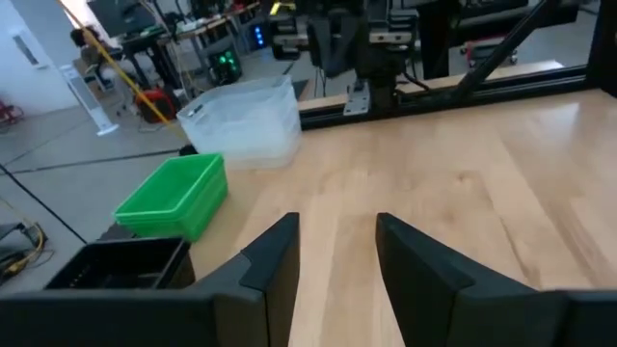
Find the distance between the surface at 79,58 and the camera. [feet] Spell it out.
Fifteen feet.
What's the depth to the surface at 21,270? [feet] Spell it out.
Seven feet.
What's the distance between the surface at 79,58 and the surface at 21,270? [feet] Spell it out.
Thirteen feet.
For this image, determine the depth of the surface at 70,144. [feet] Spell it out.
Fourteen feet.
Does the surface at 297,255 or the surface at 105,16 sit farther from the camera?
The surface at 105,16.
